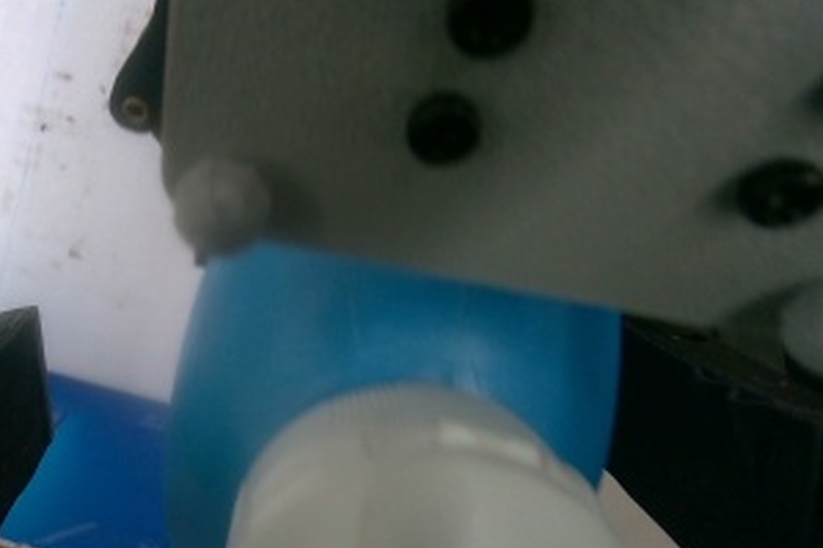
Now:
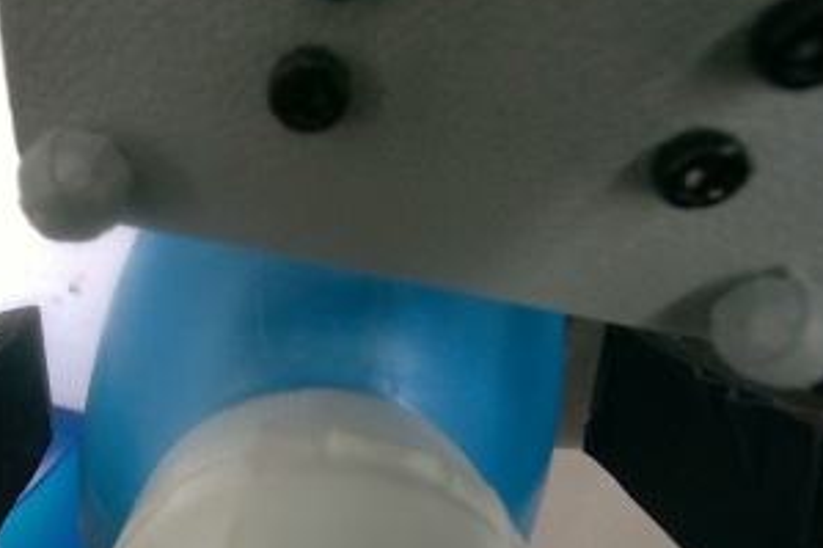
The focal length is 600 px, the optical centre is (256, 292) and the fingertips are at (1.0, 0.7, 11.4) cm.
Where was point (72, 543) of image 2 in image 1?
[73, 503]
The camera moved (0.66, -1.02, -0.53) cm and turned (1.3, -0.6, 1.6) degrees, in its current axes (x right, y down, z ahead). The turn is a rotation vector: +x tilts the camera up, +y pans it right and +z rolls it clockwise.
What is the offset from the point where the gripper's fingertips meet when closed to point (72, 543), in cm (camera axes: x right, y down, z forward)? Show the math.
Match in image 1: (73, 503)
Lens distortion: small, but the parallax is too slight for a reliable depth
Estimated depth: about 26.4 cm
Right of the camera = (x - centre x) * depth / focal length = (72 - 256) * 26.4 / 600 = -8.1 cm
Down from the camera = (y - centre y) * depth / focal length = (543 - 292) * 26.4 / 600 = 11.0 cm
Offset = (right, down, depth) - fingertips = (-8.1, 11.0, 26.4) - (1.0, 0.7, 11.4) = (-9.1, 10.3, 15.0) cm
Between the fingers? no
